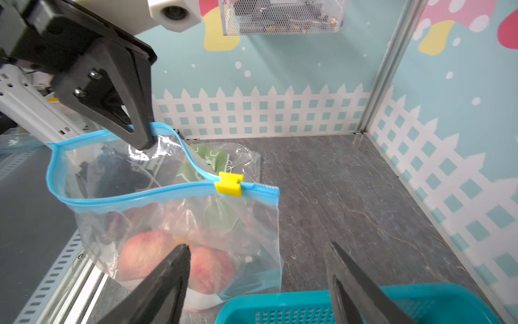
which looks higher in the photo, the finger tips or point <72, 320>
In the photo, the finger tips appear higher than point <72, 320>.

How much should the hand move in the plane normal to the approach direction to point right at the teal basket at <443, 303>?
Move 0.259 m right and 0.193 m down.

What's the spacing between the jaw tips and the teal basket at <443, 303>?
I'd put it at 0.332 m.

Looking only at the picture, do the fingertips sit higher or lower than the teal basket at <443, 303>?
In the picture, the fingertips appear higher than the teal basket at <443, 303>.

